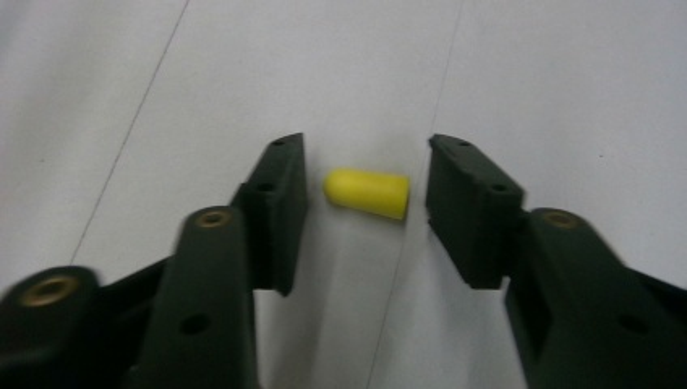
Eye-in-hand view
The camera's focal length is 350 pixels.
How wide is the small yellow cylinder @ (370, 192), for grasping purposes?
Answer: ~11 millimetres
I need the length of the small yellow cylinder @ (370, 192).
Answer: ~24 millimetres
